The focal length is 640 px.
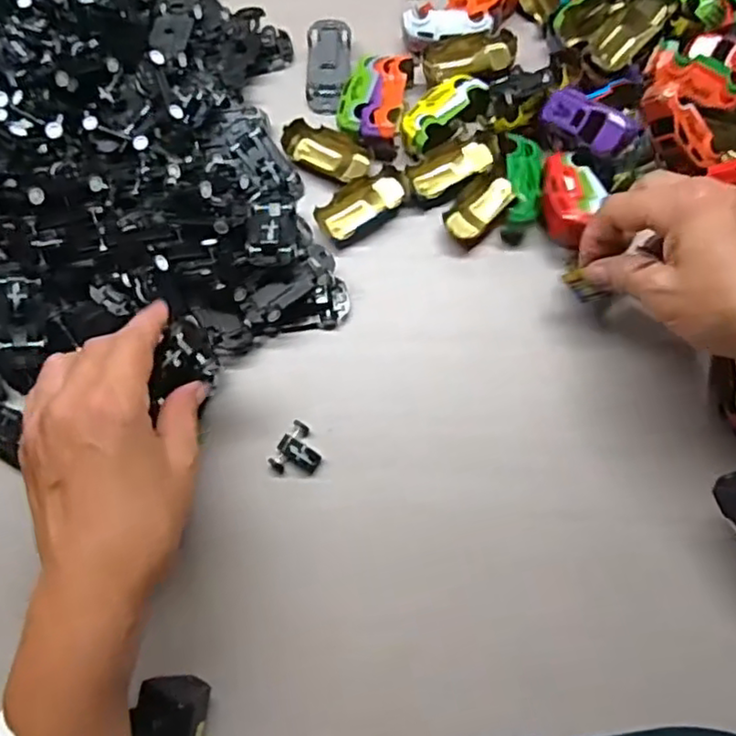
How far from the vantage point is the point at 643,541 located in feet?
1.26

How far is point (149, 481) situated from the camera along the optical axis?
29.5 centimetres

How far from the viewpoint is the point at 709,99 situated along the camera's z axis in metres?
0.41

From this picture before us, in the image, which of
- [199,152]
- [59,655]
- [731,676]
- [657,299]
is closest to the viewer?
[59,655]

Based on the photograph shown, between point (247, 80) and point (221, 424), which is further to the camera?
point (247, 80)

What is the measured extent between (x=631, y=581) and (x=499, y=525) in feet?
0.27

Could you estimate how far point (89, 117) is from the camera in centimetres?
42.8

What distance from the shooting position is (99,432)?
0.929 feet

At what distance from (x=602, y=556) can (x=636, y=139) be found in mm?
253

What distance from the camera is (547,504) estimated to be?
40.3cm

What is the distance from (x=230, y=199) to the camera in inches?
16.00

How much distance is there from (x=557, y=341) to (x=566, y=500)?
10.1 centimetres

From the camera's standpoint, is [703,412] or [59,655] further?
[703,412]

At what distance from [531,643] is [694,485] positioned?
5.35 inches

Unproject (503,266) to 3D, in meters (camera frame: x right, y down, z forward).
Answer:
(0.091, -0.068, 0.429)

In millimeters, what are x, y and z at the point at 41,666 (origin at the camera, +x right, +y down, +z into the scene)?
(-144, 132, 284)

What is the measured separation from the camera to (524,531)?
40.2 centimetres

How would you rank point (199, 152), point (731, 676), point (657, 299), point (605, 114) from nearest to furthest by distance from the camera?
point (657, 299) < point (731, 676) < point (605, 114) < point (199, 152)

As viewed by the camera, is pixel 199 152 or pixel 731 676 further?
pixel 199 152

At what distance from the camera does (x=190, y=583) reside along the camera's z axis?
14.48 inches

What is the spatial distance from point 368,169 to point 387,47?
0.11 m

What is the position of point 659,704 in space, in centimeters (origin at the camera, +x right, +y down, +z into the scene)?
(16.3, 18.7, 35.8)

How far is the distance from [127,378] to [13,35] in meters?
0.27
